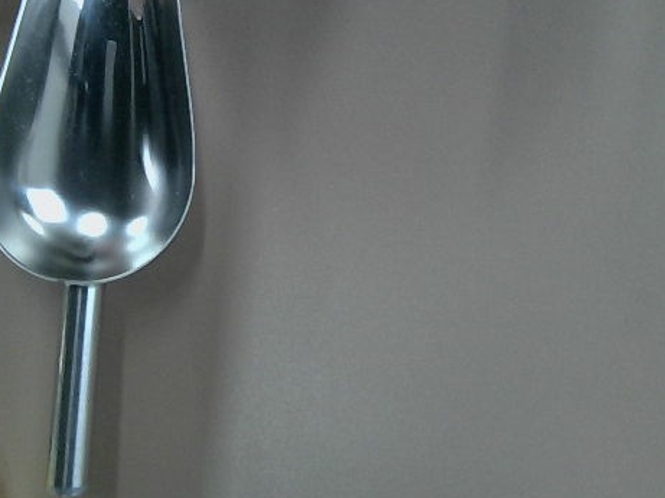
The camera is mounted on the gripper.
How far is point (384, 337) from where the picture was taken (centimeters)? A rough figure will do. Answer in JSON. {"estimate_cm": 34}
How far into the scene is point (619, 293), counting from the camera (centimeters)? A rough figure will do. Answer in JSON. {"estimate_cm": 34}
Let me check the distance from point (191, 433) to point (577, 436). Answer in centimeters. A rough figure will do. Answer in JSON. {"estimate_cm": 20}
